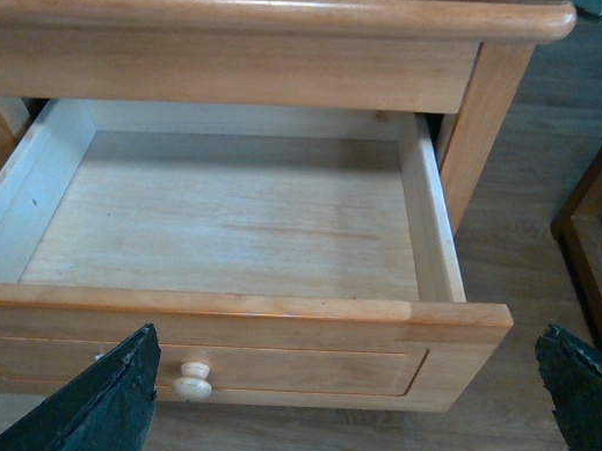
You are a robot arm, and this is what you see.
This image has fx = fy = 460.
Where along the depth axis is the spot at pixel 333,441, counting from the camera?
57.3 centimeters

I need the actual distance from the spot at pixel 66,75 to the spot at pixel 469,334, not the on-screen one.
33.4 centimeters

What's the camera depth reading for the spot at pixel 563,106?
103.5 centimeters

